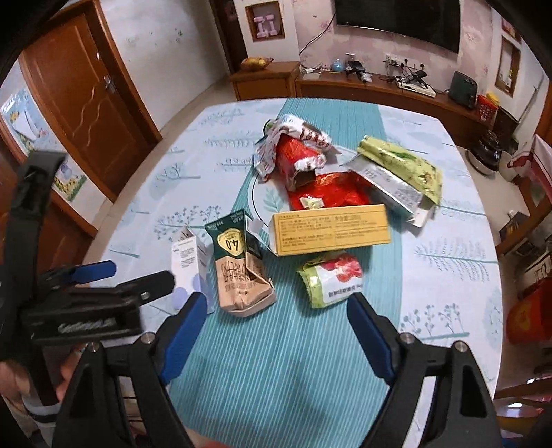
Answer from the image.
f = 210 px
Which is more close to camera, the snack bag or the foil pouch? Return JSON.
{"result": "snack bag"}
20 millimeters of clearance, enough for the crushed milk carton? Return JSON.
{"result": false}
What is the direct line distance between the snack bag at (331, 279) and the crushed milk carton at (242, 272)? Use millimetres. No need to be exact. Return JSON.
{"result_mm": 87}
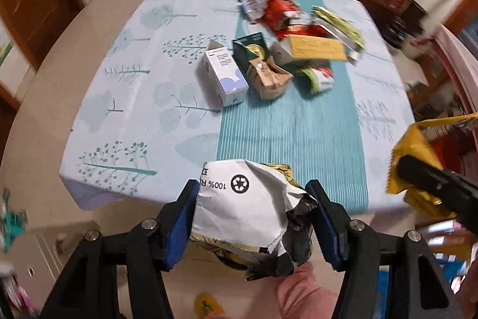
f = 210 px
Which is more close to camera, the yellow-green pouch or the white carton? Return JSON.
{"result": "white carton"}
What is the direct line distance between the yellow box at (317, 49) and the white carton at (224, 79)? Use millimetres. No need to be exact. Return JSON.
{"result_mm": 160}
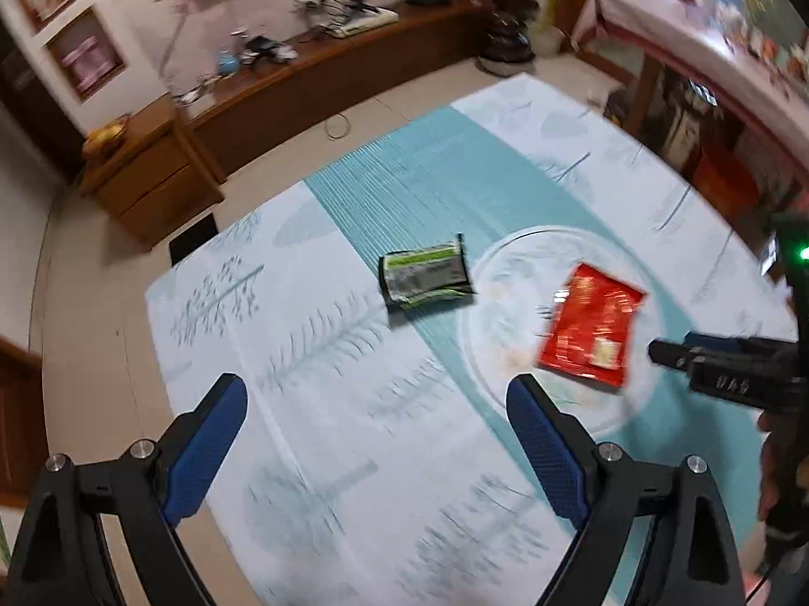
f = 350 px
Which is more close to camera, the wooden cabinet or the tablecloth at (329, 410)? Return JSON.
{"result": "tablecloth"}
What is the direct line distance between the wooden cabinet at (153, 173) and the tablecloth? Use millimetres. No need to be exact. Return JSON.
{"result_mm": 1311}
